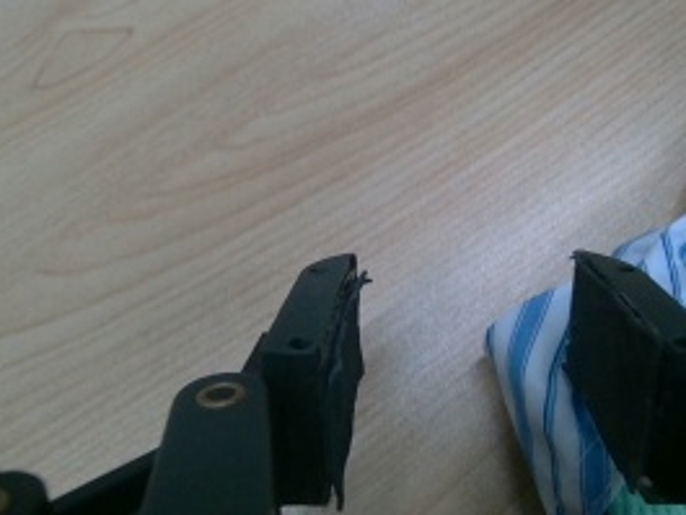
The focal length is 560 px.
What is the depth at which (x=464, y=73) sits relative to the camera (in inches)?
6.02

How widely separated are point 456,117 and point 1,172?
121 millimetres

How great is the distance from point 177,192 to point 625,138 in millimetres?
117

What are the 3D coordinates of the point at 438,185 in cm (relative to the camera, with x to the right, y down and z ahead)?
(2.5, -1.8, 14.2)

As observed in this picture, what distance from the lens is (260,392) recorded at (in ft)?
0.232

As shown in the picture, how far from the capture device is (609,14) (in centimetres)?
15.5

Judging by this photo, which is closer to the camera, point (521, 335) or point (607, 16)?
point (521, 335)

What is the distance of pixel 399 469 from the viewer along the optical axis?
0.391ft

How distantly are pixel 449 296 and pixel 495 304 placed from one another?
0.011 meters

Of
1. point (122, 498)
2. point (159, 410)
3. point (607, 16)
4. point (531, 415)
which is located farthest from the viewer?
point (607, 16)

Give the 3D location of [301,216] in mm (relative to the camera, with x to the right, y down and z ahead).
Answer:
(-10, -10, 143)

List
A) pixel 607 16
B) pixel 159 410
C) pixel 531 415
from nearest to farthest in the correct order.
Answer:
pixel 531 415 < pixel 159 410 < pixel 607 16

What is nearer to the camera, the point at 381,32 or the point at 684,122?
the point at 684,122

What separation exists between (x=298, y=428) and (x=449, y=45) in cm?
12.2

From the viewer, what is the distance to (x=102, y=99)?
0.535 ft

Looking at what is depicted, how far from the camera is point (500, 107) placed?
0.485 ft

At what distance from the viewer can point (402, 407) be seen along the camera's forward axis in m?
0.124

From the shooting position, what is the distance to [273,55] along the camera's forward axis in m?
0.162

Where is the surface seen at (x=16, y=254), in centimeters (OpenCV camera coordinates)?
(-8.0, -0.1, 14.9)

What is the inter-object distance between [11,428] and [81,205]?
0.181ft

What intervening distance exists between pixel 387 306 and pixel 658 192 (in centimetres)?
7.5

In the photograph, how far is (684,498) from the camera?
69 millimetres

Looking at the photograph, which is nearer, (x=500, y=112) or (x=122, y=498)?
(x=122, y=498)
